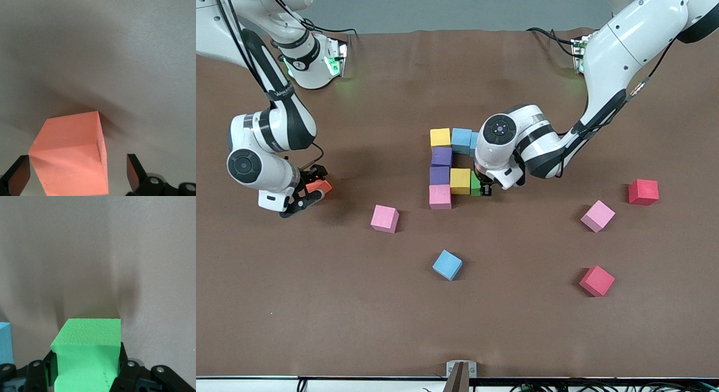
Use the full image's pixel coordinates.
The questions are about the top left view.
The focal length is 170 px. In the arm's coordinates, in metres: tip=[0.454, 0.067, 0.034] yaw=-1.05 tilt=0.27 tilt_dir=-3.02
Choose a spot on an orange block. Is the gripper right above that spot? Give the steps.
Orange block: at (71, 158)
Where the gripper would land: (78, 157)
Offset right in the image ≈ -0.003 m
Offset up in the image ≈ 0.015 m
Image right, in the arm's axes = (cos(yaw), sin(yaw)) = (cos(-1.05), sin(-1.05)) = (0.498, -0.867)
Image up, in the arm's axes = (-sin(yaw), cos(yaw)) = (0.867, 0.498)
Move = offset right × image right + offset up × image up = -0.003 × (0.498, -0.867) + 0.015 × (0.867, 0.498) = (0.012, 0.010) m
New position = tip + move = (0.454, 0.067) + (0.012, 0.010) = (0.466, 0.077) m
Length of the move = √(0.012² + 0.010²) = 0.016 m
Lined up (within 0.02 m)? 0.016 < 0.02, so yes
